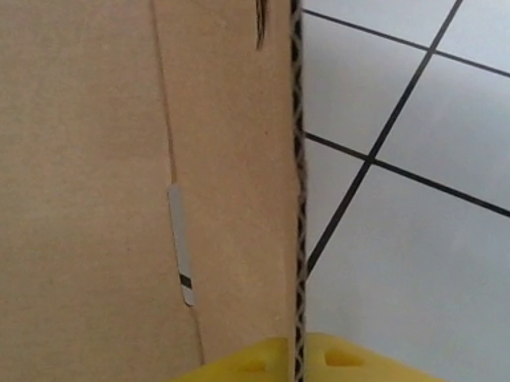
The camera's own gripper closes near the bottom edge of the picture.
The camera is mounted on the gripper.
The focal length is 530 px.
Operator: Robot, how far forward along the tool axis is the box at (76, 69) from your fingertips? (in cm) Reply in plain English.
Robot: Approx. 6.3 cm.
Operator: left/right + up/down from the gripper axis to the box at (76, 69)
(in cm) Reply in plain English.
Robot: Go 5.5 cm to the left and 3.6 cm up.
